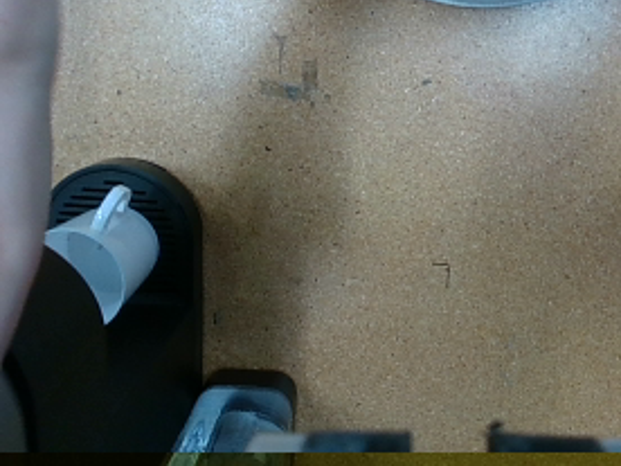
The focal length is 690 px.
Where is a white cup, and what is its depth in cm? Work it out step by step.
Pixel: (111, 246)
Edges: (85, 214), (139, 286)
Size in pixels = sqrt((139 - 85)**2 + (286 - 214)**2) = 90 px
True size ~ 6.4 cm
Depth = focal length * true size / size in pixels = 690 * 6.4 / 90 = 49.1 cm
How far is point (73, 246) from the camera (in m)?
0.464
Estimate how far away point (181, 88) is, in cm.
53.0
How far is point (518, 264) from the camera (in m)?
0.555
